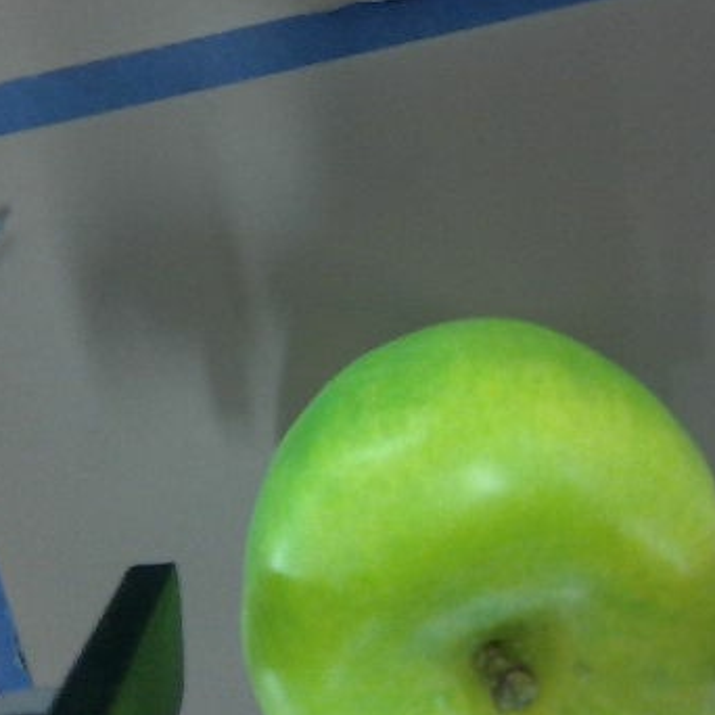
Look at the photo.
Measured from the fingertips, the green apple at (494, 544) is 0.9 inches away.
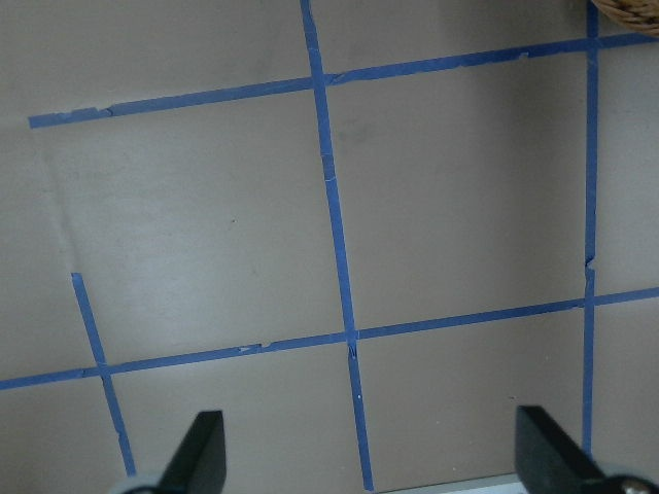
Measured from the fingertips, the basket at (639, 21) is 13.7 inches away.
